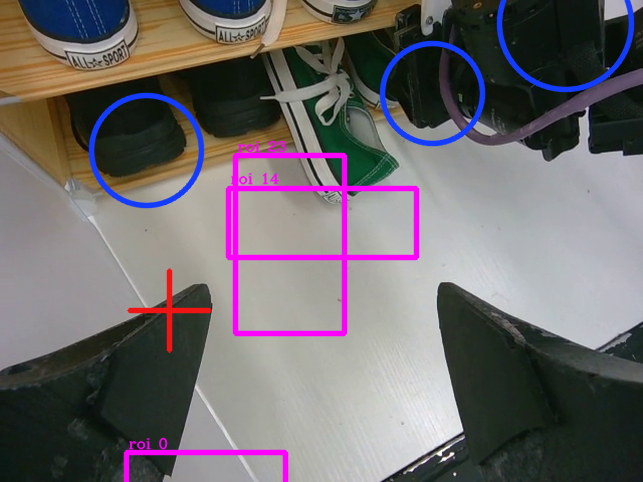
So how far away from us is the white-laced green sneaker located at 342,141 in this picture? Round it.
37 cm
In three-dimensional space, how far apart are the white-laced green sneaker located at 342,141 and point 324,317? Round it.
17 cm
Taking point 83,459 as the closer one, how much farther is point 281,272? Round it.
32 cm
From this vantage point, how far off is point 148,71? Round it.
28 cm
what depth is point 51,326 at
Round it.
35 cm
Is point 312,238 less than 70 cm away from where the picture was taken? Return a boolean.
True
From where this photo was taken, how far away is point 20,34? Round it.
27 cm
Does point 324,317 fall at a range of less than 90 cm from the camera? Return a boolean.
True
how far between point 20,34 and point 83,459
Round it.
31 cm
